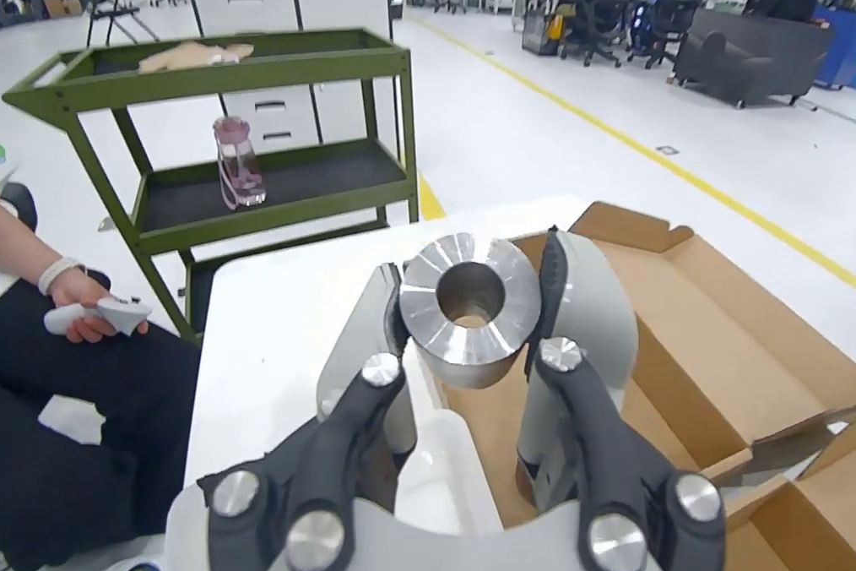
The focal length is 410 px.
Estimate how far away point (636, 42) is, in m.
3.993
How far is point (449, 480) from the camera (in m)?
0.347
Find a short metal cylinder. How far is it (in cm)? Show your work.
Location: (477, 342)
Endpoints: (414, 340), (535, 272)
Span in the image = sqrt((535 - 414)**2 + (340 - 272)**2) = 139 px
Actual span ~ 3.8 cm
Distance = focal length * actual span / span in the image = 410 * 3.8 / 139 = 11.2 cm
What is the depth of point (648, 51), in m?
3.976
